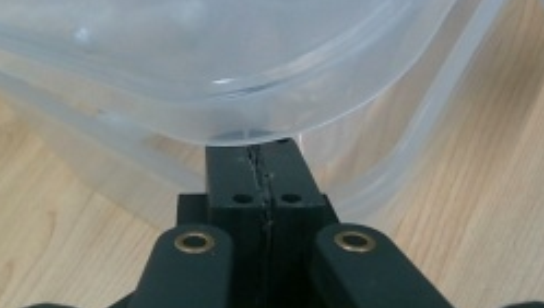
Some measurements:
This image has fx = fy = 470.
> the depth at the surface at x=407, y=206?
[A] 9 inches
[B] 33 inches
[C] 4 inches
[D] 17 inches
A
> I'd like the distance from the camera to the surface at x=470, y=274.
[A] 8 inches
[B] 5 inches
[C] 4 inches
A
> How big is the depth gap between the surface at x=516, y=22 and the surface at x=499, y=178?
2 inches.
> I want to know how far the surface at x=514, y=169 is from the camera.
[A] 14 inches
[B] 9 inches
B
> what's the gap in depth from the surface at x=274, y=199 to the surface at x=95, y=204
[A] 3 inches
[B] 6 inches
B
